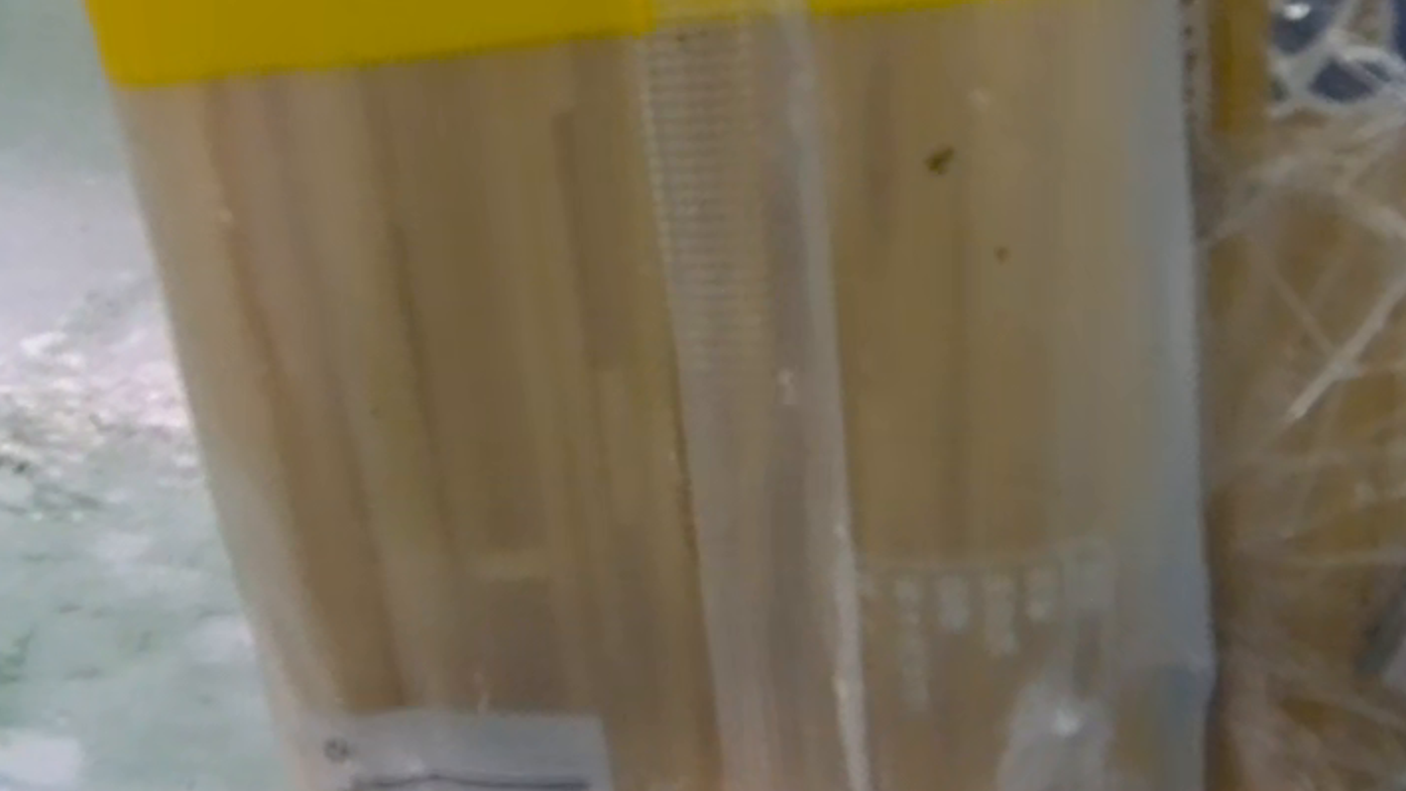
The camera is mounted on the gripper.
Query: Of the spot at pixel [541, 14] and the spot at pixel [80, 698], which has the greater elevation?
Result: The spot at pixel [541, 14] is higher.
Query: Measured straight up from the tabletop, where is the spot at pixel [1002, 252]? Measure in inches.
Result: Its height is 1.6 inches.
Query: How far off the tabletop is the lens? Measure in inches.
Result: It's 4.5 inches up.
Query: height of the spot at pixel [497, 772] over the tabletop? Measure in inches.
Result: Its height is 1.3 inches.
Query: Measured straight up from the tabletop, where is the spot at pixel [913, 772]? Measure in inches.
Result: Its height is 1.6 inches.
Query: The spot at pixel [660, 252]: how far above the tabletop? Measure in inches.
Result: It's 1.5 inches up.
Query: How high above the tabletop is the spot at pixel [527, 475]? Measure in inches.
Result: It's 1.4 inches up.
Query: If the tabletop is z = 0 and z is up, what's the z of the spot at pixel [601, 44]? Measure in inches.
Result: Its height is 1.4 inches.
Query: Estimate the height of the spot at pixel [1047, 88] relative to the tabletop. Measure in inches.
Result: Its height is 1.5 inches.
